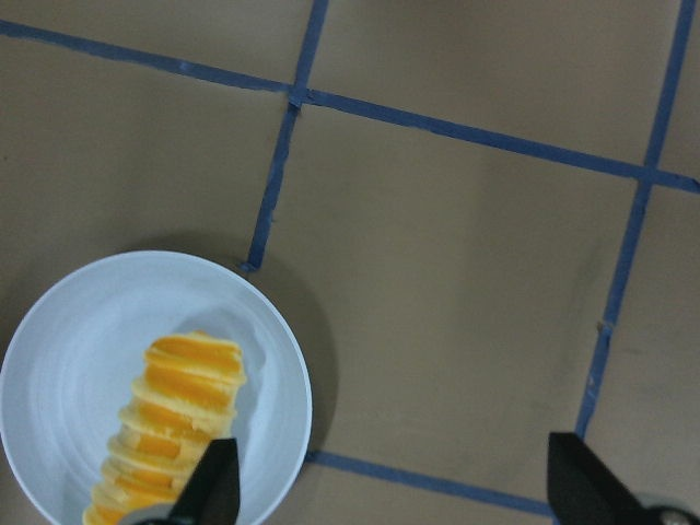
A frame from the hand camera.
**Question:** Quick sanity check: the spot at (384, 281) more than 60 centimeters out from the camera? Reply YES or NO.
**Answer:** NO

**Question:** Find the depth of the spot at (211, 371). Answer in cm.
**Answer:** 30.6 centimeters, roughly.

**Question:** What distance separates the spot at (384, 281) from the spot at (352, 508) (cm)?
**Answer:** Roughly 15.7 centimeters in a straight line.

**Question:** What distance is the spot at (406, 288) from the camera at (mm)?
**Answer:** I'd estimate 345 millimeters.

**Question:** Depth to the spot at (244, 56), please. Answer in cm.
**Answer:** Looks like 34.4 centimeters.

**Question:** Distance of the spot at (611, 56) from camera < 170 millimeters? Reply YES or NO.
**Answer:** NO

